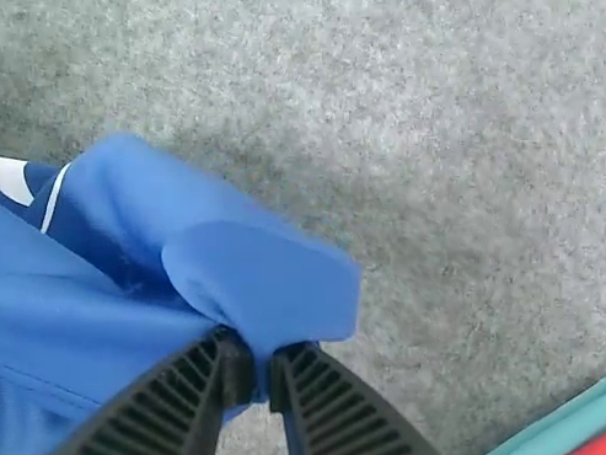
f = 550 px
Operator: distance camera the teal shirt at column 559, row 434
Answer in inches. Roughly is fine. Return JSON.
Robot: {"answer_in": 10}
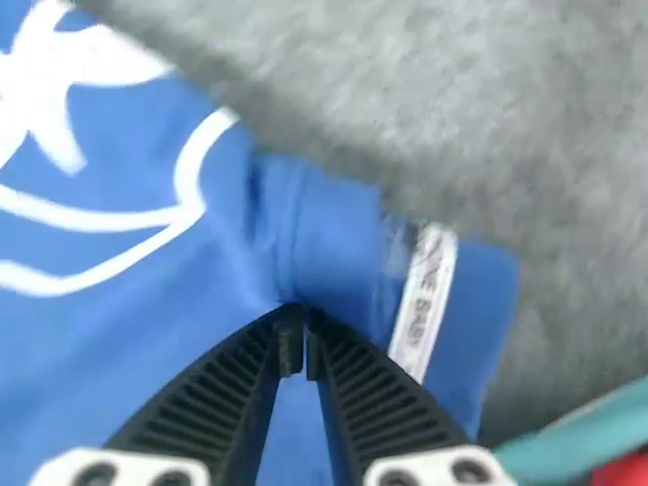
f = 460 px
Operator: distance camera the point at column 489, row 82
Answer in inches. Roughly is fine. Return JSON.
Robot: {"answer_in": 5}
